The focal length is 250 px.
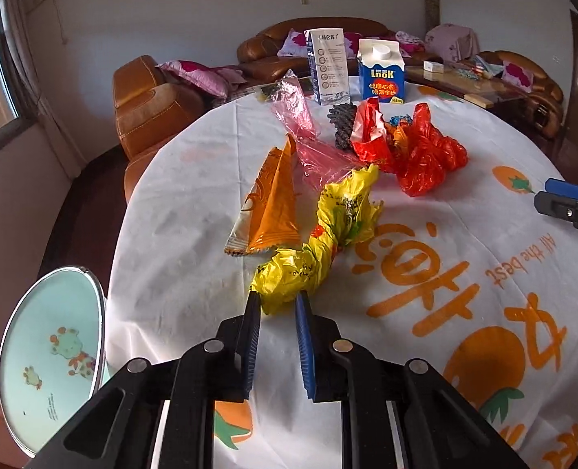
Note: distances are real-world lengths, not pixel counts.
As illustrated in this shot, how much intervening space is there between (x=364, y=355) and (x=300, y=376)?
0.151 ft

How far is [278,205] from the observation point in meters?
0.172

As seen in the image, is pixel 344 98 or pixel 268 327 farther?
pixel 344 98

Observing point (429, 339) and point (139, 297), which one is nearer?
point (429, 339)

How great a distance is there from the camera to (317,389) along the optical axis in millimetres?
65

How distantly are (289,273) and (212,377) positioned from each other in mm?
65

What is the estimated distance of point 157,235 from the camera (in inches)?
7.16

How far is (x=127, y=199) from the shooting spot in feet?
2.456

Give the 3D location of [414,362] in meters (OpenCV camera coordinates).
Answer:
(0.040, 0.041, 0.065)

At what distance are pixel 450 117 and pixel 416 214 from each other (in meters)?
0.261

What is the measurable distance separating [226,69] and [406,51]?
6.827 ft

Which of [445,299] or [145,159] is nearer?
[445,299]

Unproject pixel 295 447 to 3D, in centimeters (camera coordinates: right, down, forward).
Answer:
(0.4, 9.6, 8.3)

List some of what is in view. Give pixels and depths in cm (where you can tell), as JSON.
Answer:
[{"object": "flat orange triangular wrapper", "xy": [274, 201], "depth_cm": 17.3}, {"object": "thin pink film bag", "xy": [309, 144]}, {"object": "tabletop", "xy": [179, 222], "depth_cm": 19.3}, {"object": "crinkled yellow plastic bag", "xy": [327, 234], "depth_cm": 13.4}]

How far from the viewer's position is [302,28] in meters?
1.935

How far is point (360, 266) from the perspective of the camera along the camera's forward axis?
15.0 centimetres

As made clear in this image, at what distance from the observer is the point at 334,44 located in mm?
300

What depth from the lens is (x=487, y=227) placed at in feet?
0.508
